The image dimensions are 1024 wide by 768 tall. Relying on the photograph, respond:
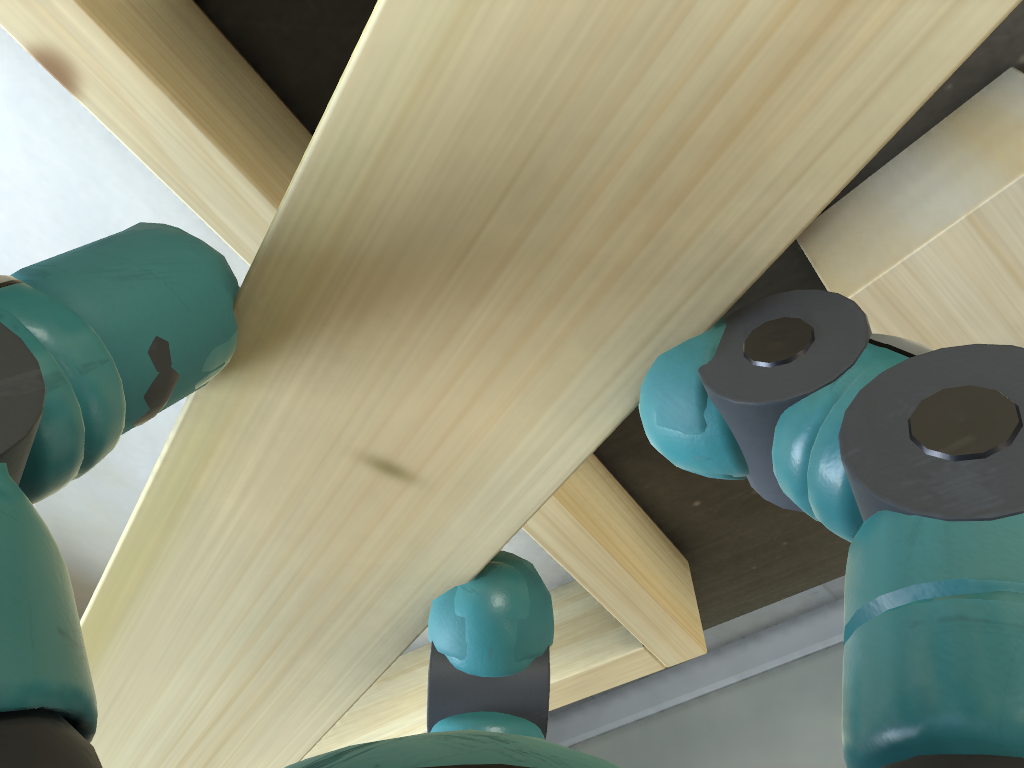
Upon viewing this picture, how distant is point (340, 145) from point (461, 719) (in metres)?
0.095

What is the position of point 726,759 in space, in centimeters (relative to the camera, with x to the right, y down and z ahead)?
(50.1, 87.7, 180.7)

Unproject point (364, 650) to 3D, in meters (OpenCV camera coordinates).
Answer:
(-0.028, 0.051, 0.149)

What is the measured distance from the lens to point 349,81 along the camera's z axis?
0.084 metres

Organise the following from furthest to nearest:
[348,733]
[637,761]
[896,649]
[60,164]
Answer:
[637,761] → [348,733] → [60,164] → [896,649]

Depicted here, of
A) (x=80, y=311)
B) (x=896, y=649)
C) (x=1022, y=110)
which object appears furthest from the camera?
(x=1022, y=110)

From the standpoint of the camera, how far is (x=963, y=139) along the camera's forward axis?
208 mm

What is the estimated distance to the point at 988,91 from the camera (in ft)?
0.692

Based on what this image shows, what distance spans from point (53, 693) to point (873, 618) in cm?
6.6

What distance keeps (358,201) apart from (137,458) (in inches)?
9.71

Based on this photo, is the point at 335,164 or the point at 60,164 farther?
the point at 60,164

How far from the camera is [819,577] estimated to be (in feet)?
1.124

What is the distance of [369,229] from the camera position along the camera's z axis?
95 millimetres

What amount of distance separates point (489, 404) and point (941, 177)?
0.161 meters

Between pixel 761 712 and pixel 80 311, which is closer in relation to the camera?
pixel 80 311

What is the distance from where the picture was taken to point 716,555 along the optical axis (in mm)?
334

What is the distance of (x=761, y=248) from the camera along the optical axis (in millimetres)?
95

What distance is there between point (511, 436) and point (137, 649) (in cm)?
9.2

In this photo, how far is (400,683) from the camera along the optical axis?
36.3cm

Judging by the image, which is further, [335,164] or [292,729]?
[292,729]

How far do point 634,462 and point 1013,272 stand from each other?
0.143m

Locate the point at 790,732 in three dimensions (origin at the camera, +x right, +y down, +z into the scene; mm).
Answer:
(630, 789, 1751)

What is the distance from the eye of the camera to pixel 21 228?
24.0 cm
